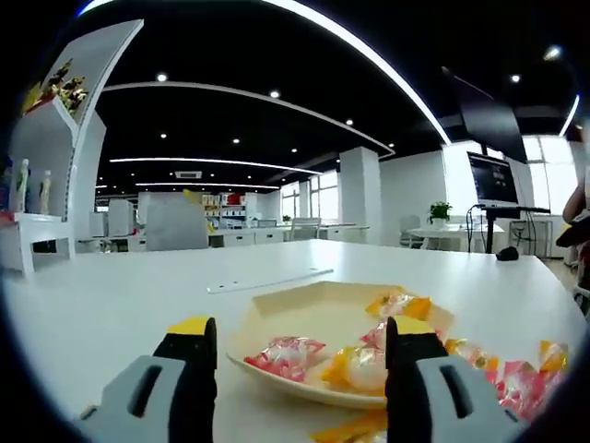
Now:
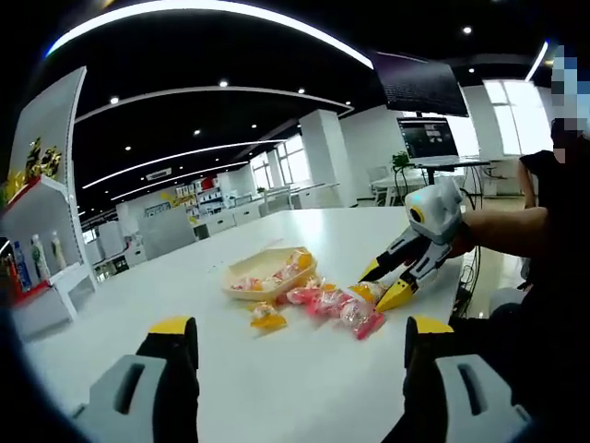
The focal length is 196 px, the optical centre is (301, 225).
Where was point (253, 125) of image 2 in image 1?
[294, 150]
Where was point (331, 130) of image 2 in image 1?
[370, 171]
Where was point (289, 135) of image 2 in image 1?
[325, 168]
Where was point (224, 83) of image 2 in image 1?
[275, 94]
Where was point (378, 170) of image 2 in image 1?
[413, 219]
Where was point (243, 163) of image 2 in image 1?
[274, 188]
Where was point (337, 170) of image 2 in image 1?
[370, 213]
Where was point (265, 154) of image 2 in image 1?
[297, 184]
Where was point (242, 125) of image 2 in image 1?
[283, 147]
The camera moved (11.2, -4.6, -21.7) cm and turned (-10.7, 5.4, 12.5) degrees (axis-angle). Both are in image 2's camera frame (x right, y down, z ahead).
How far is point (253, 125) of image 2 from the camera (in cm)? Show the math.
Match in image 1: (294, 150)
Lens distortion: too large to triangulate
Estimated depth ≈ 448.7 cm
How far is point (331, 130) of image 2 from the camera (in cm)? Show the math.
Match in image 1: (370, 171)
Lens distortion: too large to triangulate
Estimated depth ≈ 409.0 cm
